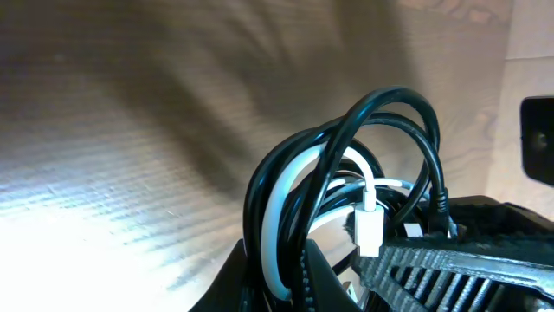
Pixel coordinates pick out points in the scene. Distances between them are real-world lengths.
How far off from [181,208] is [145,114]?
61 mm

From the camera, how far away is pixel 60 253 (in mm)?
137

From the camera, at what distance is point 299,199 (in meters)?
0.089

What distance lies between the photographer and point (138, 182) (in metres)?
0.156

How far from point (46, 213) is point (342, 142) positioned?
0.458ft

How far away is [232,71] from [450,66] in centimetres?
38.9

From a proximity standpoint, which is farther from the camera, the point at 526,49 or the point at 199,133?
the point at 526,49

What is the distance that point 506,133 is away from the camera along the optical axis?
0.662 meters

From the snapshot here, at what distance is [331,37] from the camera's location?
0.239 metres

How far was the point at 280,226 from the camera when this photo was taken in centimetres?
8.5

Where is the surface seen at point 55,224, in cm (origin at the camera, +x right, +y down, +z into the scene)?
(-10.7, 3.2, 13.4)

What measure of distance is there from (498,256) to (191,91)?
166 mm

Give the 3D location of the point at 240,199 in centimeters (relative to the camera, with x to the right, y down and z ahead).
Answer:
(-2.8, 3.1, 20.4)

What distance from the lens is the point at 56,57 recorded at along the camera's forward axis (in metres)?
0.123

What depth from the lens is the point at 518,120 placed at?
0.642 m

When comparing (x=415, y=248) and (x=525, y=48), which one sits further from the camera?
(x=525, y=48)

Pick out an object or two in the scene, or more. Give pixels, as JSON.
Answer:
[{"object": "white cable", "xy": [277, 204]}, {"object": "black cables", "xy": [390, 109]}]

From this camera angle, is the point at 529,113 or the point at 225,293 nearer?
the point at 225,293
